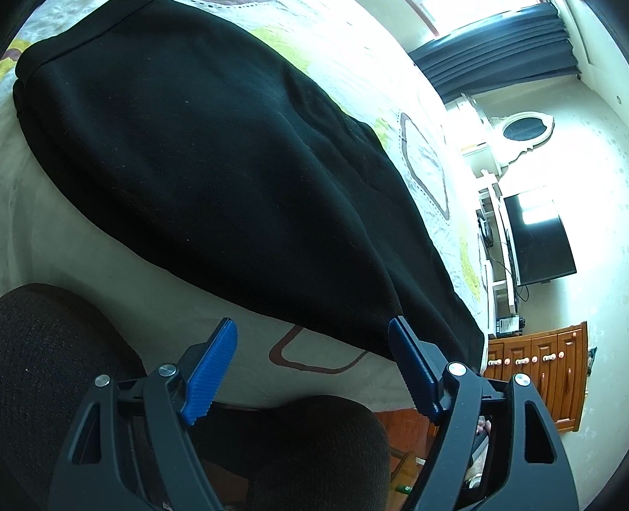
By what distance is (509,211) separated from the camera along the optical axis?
1567 mm

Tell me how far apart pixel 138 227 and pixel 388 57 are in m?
0.892

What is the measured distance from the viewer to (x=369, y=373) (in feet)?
0.808

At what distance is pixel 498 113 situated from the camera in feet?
6.855

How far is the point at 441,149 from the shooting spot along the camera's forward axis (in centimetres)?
64.2

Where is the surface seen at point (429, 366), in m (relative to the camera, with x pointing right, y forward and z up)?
(0.042, 0.077, -0.040)

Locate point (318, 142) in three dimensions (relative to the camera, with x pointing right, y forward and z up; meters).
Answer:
(0.003, 0.182, 0.089)

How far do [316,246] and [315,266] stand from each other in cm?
1.2

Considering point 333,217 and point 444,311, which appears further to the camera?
point 444,311

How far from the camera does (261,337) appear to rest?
6.52 inches

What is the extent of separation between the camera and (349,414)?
0.205 m

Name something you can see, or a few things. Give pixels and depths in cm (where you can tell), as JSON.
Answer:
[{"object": "bed sheet", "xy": [73, 254]}, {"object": "pants", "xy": [201, 165], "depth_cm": 10.6}, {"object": "dresser", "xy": [546, 370]}]

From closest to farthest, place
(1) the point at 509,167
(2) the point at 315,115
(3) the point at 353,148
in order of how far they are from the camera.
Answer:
(2) the point at 315,115 < (3) the point at 353,148 < (1) the point at 509,167

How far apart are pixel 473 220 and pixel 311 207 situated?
2.798 feet

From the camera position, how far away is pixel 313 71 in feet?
0.808

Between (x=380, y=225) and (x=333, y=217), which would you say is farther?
(x=380, y=225)

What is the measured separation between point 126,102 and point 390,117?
419 mm

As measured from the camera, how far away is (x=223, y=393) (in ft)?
0.630
